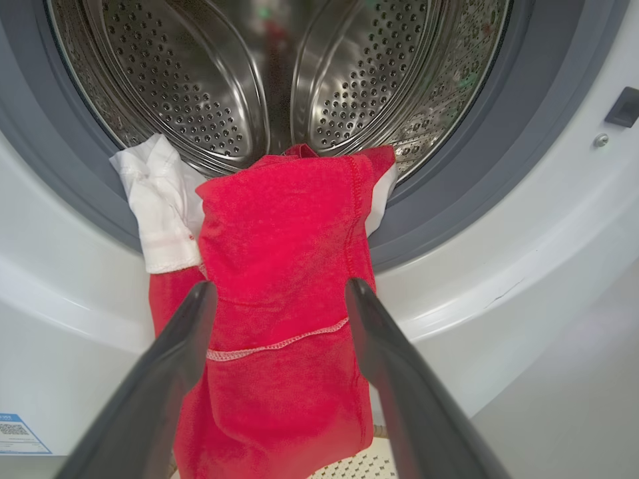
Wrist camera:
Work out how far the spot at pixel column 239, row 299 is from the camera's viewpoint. That's 19.1 centimeters.
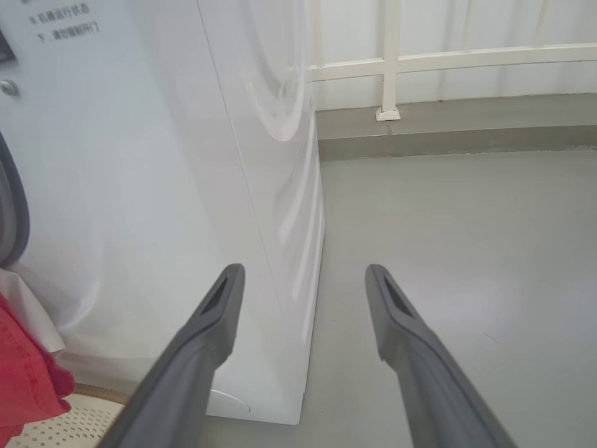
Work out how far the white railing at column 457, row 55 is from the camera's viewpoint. That's 85.7 centimeters.
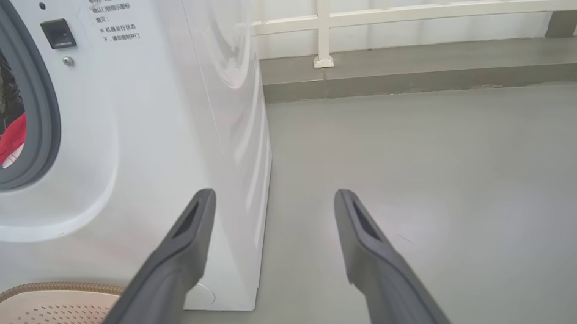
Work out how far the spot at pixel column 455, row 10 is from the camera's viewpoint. That's 100.6 centimeters.
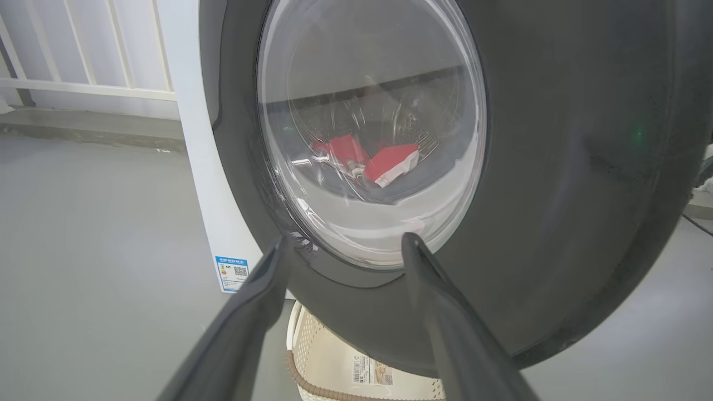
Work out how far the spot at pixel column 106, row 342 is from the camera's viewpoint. That's 51.8 centimeters.
